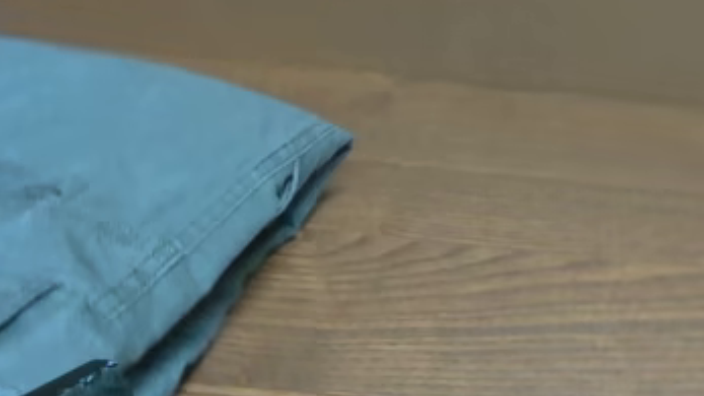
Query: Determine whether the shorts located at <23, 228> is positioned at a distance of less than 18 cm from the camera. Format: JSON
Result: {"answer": false}
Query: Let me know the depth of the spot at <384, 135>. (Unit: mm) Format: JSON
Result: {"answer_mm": 520}
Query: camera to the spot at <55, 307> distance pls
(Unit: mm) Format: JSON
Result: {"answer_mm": 250}
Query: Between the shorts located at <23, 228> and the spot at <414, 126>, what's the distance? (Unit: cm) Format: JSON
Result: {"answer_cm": 31.0}
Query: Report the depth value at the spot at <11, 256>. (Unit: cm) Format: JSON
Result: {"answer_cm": 27.8}
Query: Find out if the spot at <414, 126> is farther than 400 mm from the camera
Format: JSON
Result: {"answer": true}
